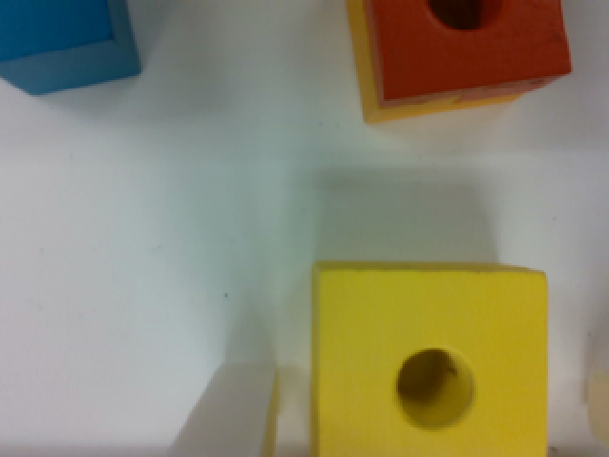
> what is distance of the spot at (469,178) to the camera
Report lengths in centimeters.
15.6
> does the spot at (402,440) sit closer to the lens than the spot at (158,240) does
yes
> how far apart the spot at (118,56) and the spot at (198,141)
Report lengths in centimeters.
2.9
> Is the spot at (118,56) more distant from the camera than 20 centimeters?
no
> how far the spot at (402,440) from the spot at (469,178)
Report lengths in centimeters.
7.0
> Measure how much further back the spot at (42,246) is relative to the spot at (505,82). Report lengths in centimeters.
2.5
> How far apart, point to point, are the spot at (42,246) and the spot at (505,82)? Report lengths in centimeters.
11.9
